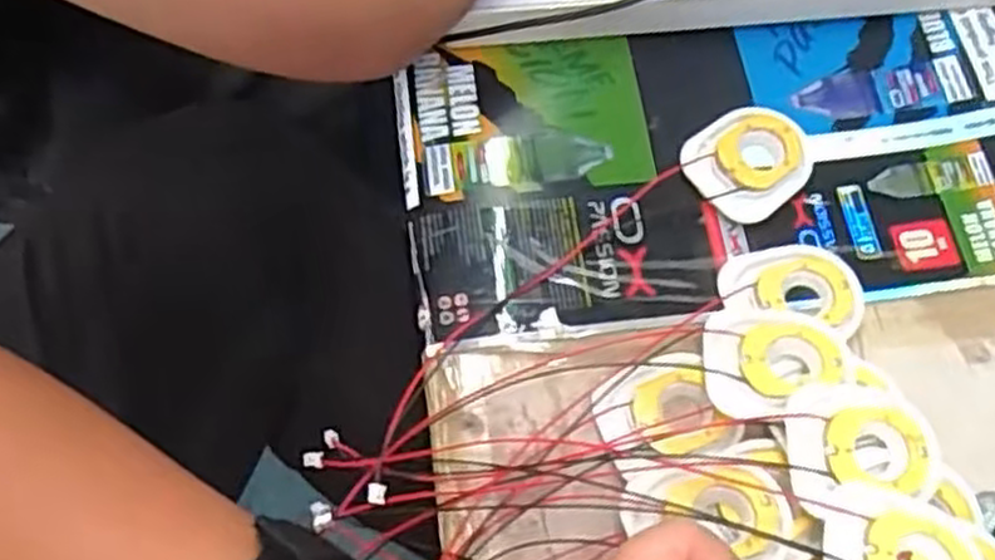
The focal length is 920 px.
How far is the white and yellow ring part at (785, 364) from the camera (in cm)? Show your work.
Edges: (701, 362), (854, 362)
Physical size ≈ 6.0 cm
Apparent size = 854 - 701 = 153 px
Depth = focal length · physical size / apparent size = 920 · 6.0 / 153 = 36.1 cm
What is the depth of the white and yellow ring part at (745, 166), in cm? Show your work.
Edges: (704, 199), (798, 125)
Physical size ≈ 5.5 cm
Apparent size = √((798 - 704)² + (199 - 125)²) = 120 px
Depth = focal length · physical size / apparent size = 920 · 5.5 / 120 = 42.2 cm
